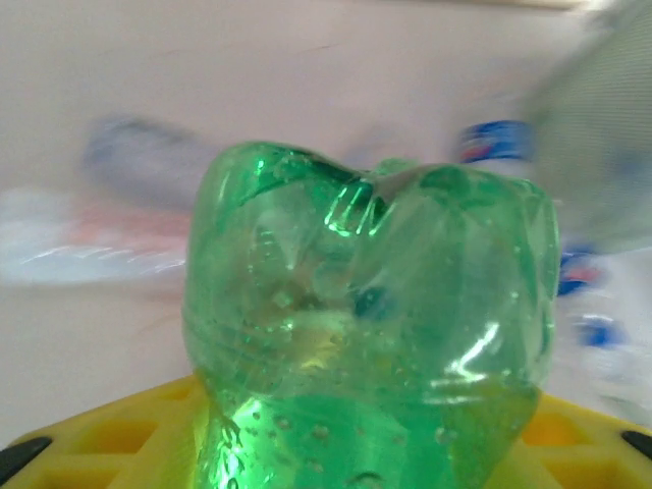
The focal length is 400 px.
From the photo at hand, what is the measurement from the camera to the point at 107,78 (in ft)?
1.021

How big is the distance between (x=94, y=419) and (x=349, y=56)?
41.0 cm

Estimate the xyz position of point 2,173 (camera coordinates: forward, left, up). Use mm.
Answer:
(267, 218, 47)

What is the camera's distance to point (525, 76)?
50.5 centimetres

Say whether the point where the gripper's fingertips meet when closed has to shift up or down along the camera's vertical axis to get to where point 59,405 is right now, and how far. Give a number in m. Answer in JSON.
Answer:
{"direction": "down", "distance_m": 0.065}

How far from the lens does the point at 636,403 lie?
418 millimetres

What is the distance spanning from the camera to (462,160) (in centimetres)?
41.8

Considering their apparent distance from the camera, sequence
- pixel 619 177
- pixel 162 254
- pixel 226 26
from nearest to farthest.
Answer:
pixel 162 254 → pixel 619 177 → pixel 226 26

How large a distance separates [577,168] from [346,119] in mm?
218

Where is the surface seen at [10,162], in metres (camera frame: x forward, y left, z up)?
(0.270, 0.215, 0.056)

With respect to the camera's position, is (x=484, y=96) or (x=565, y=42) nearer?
(x=484, y=96)

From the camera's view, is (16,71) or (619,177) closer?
(16,71)

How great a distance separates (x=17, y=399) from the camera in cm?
23.7

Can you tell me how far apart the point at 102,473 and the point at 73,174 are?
28.0 centimetres

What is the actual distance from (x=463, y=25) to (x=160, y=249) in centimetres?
45.5

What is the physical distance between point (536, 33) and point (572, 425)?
0.624 metres

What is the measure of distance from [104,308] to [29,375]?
0.055 meters

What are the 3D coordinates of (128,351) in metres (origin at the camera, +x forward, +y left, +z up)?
(0.265, 0.132, -0.072)

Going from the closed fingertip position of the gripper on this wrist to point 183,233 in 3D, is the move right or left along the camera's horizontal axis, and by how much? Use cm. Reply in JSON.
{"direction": "left", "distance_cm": 9.0}

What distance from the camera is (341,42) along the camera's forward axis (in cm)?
41.0

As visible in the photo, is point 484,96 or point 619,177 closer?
point 619,177

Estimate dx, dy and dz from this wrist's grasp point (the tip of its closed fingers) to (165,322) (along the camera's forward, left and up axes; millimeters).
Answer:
(184, 114, -20)

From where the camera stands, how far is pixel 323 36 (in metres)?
0.403

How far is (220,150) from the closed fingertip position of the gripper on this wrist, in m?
0.221

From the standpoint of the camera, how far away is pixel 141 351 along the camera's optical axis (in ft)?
0.877

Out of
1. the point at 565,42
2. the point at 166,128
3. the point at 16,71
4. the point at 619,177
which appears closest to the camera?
the point at 166,128

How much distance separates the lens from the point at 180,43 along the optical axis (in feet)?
1.125
